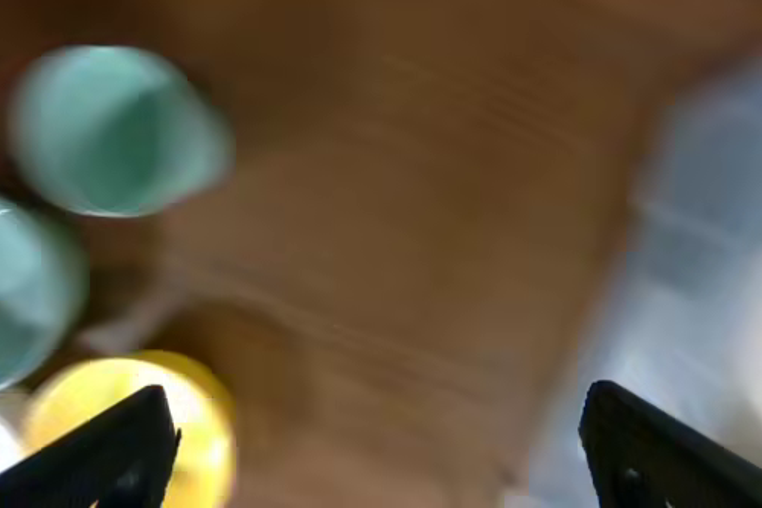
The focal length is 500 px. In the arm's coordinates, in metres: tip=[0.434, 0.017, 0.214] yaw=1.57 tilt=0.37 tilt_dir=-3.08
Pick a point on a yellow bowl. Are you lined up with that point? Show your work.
Yellow bowl: pixel (102, 380)
Spot straight below the gripper: (391, 256)
Error right in the picture ≈ -0.189 m
Error up in the picture ≈ -0.082 m
Picture right, in the arm's axes = (cos(yaw), sin(yaw)) = (cos(1.57), sin(1.57)) = (0.001, 1.000)
Picture up, in the arm's axes = (-sin(yaw), cos(yaw)) = (-1.000, 0.001)
Move = error right × picture right + error up × picture up = -0.189 × (0.001, 1.000) + (-0.082) × (-1.000, 0.001) = (0.082, -0.189) m
Target = tip + move = (0.434, 0.017) + (0.082, -0.189) = (0.516, -0.172) m
Distance to move = √(0.082² + (-0.189)²) = 0.206 m
Lined up (within 0.02 m)? 0.206 ≥ 0.02, so no
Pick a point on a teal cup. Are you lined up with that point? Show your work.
Teal cup: pixel (119, 139)
Spot straight below the gripper: (391, 256)
Error right in the picture ≈ -0.171 m
Error up in the picture ≈ 0.073 m
Picture right, in the arm's axes = (cos(yaw), sin(yaw)) = (cos(1.57), sin(1.57)) = (0.001, 1.000)
Picture up, in the arm's axes = (-sin(yaw), cos(yaw)) = (-1.000, 0.001)
Move = error right × picture right + error up × picture up = -0.171 × (0.001, 1.000) + 0.073 × (-1.000, 0.001) = (-0.073, -0.171) m
Target = tip + move = (0.434, 0.017) + (-0.073, -0.171) = (0.361, -0.154) m
Distance to move = √((-0.073)² + (-0.171)²) = 0.186 m
Lined up (within 0.02 m)? 0.186 ≥ 0.02, so no
